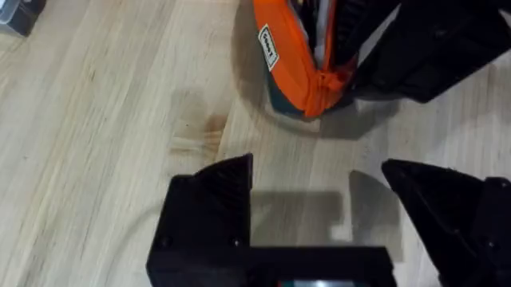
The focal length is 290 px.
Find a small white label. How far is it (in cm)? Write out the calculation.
Position in the image: (265, 35)
Edges: (262, 28), (274, 65)
Size in the image = sqrt((274 - 262)^2 + (65 - 28)^2) = 39 px
Actual size ≈ 3.5 cm
Depth = focal length * actual size / size in the image = 290 * 3.5 / 39 = 26.0 cm
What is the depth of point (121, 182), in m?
0.276
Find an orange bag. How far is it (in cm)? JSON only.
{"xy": [311, 86], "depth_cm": 23.0}
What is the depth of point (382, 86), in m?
0.183
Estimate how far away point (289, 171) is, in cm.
27.8
